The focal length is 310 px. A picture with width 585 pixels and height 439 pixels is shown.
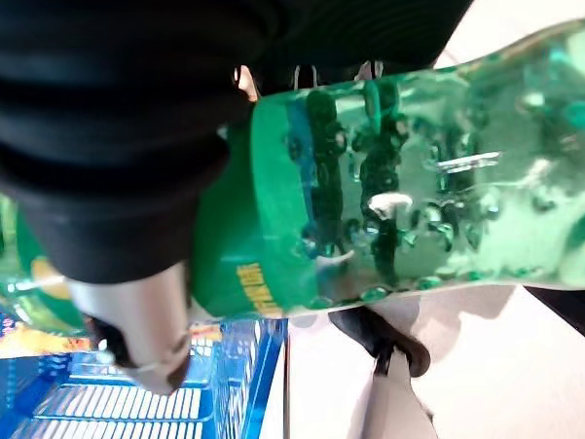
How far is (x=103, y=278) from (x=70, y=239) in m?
0.011

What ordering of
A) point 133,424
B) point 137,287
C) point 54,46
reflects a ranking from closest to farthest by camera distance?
point 54,46
point 137,287
point 133,424

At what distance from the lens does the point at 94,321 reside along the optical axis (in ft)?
0.240

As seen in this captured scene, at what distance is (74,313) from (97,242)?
0.160 ft

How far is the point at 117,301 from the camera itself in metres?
0.070

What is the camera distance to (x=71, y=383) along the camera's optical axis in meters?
0.401

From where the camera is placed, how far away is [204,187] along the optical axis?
6.2 cm

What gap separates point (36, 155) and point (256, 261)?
0.053 metres

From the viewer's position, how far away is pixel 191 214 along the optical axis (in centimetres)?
6.7

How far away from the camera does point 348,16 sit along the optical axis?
0.076m

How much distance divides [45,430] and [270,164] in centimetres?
48.3

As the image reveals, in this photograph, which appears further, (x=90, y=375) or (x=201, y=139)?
(x=90, y=375)

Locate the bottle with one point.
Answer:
[393,201]

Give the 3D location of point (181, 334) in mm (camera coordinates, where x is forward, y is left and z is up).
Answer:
(85, 32, -33)

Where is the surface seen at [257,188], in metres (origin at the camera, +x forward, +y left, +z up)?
(0.082, 0.009, 0.008)

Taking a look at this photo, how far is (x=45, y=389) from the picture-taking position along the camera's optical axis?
15.25 inches

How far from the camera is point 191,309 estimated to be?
3.59 inches

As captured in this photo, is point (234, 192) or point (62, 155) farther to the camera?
point (234, 192)
